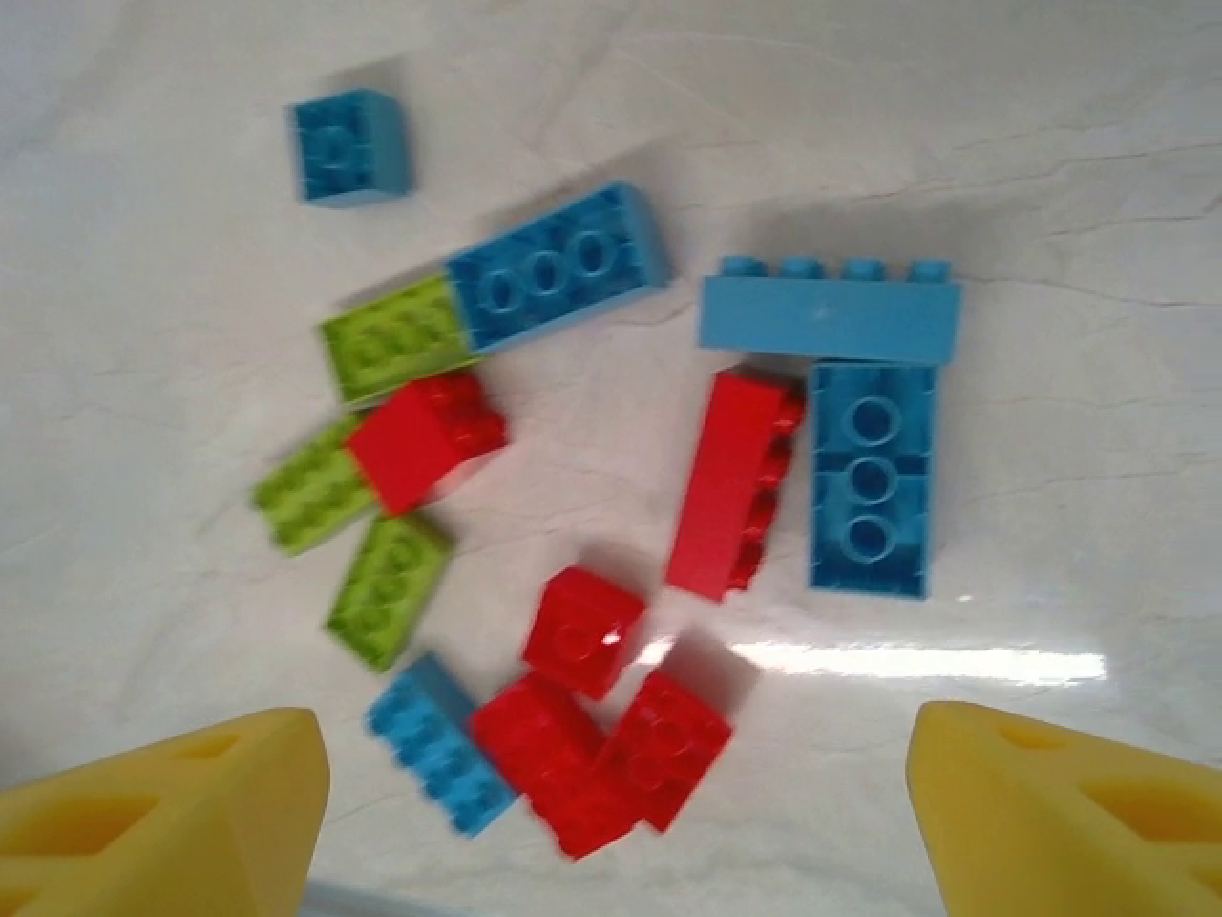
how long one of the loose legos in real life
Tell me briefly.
close to 6.5 cm

